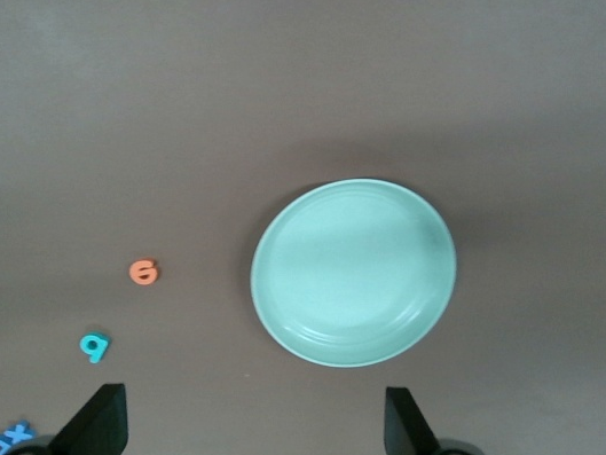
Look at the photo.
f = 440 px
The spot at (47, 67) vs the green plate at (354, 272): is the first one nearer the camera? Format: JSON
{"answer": true}
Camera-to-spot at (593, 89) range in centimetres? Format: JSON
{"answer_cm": 41.5}
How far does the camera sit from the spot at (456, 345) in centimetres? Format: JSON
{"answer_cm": 49.2}
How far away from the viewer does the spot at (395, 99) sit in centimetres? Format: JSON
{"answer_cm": 40.3}
